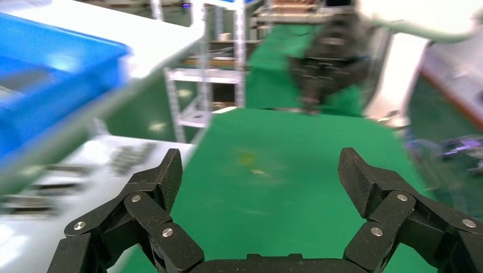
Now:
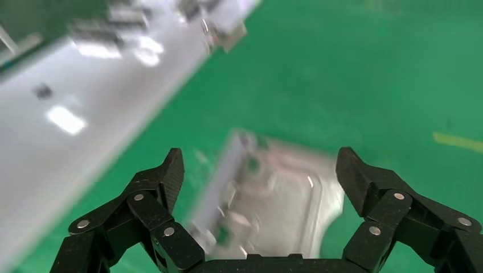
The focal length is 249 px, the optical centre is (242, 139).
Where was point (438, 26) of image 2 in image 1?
[310, 204]
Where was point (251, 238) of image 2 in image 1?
out of view
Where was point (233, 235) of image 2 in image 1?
out of view
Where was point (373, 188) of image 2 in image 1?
on the gripper
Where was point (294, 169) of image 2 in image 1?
out of view
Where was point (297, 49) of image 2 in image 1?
[212, 229]
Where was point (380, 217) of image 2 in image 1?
on the gripper
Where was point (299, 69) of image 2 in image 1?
[211, 251]
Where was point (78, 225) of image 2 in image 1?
on the gripper
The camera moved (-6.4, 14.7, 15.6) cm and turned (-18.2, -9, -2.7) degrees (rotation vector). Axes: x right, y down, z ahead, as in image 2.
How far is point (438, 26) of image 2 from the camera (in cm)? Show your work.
In image 1: (310, 204)
Lens distortion: small
Without the rotation = (310, 204) rotated by (18.2, 9, 2.7) degrees = (350, 129)
Parallax in y = 129 - 26 = 103 px
Pixels from centre = 129 - 139 = -10 px
Depth = (focal length * move down - pixels from centre * move ahead) / parallax = (249 * 14.7 - (-10) * 15.6) / 103 = (3660.3 - (-156)) / 103 = 3816.3 / 103 = 37.1 cm
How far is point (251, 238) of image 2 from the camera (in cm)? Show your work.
In image 1: out of view, so can't triangulate
Depth: about 21.3 cm
